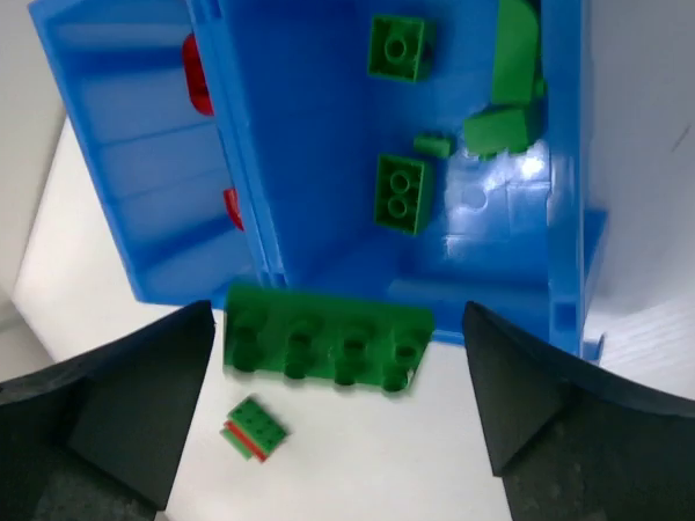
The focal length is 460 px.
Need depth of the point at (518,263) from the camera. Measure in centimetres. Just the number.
28.1
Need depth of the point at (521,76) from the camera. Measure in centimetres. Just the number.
21.0
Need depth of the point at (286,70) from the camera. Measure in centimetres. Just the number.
22.6
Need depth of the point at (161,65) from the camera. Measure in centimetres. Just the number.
33.3
